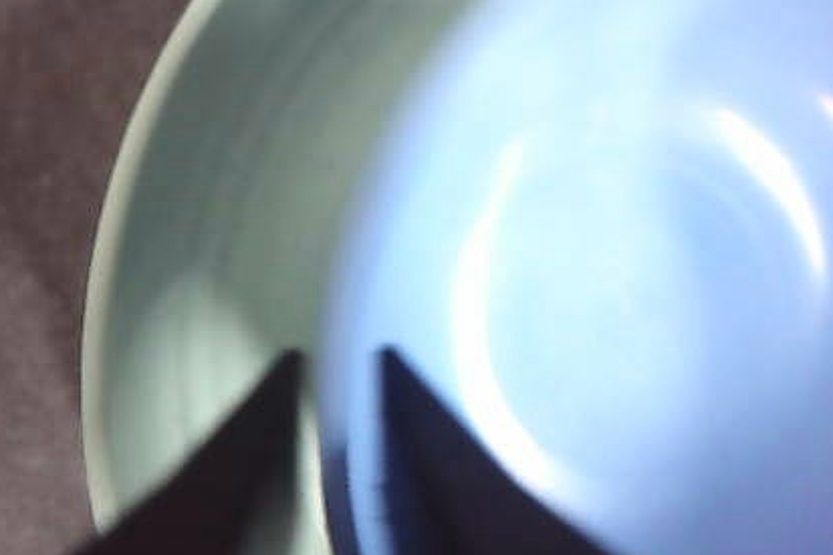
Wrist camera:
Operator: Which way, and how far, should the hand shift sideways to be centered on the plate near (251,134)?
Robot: Looks like 1.6 cm to the left.
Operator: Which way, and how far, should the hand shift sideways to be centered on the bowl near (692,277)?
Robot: Looks like 5.7 cm to the right.
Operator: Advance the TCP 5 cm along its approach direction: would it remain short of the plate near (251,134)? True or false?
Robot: False.
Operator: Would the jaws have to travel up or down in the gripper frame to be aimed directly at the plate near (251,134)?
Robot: It's up in the gripper's frame.
